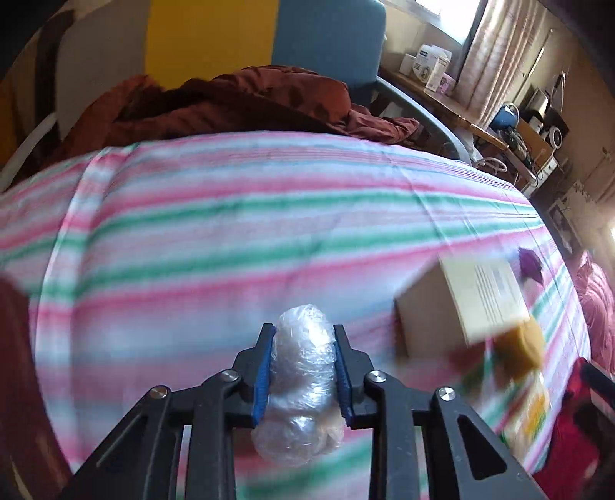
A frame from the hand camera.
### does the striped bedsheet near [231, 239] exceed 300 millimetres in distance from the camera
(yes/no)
No.

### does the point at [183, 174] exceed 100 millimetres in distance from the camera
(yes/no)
Yes.

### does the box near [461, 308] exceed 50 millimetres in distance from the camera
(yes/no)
Yes.

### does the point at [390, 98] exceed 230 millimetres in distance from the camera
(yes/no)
Yes.

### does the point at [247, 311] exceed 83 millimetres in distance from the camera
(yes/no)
Yes.

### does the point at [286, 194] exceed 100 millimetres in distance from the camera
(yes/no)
Yes.

